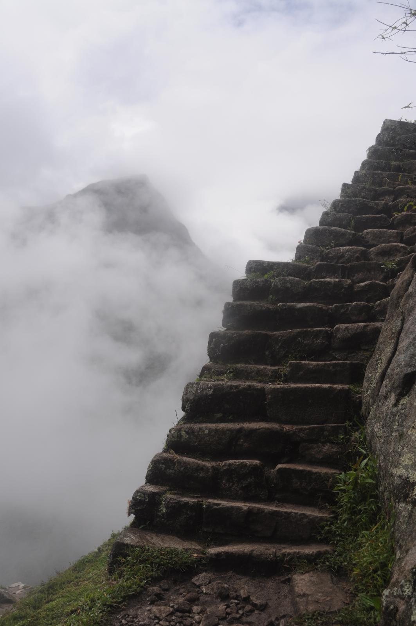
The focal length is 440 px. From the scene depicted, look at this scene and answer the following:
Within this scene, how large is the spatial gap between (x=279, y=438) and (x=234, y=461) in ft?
1.41

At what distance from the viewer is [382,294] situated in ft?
15.5

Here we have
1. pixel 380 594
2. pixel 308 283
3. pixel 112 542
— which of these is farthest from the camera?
pixel 112 542

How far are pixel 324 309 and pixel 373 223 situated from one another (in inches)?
77.0

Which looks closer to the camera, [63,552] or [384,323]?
[384,323]

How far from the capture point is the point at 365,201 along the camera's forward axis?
6.16 m

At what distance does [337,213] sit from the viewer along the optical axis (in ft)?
19.9

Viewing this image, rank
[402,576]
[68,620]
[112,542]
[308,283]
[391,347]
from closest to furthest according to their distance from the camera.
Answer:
[402,576] → [68,620] → [391,347] → [308,283] → [112,542]

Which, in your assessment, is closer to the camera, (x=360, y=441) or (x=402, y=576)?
(x=402, y=576)

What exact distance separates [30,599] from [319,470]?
4972 mm

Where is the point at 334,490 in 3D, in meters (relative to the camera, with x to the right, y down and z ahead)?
(0.91, 1.28, 3.20)

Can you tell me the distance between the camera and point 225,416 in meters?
3.95

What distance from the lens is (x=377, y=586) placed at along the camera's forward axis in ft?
7.93

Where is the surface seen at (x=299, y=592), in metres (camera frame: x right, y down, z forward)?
(0.54, 1.64, 2.59)

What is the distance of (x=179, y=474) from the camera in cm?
355

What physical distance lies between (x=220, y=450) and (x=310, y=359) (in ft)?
4.26

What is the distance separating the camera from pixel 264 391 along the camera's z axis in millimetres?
3959

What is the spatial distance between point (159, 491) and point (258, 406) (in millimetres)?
1111

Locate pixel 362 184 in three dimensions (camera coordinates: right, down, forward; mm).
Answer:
(2286, -1912, 6566)

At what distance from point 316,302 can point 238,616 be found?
10.4 feet

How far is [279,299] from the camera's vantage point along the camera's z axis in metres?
5.02

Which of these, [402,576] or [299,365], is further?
[299,365]

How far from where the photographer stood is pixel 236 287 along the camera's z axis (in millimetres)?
5254
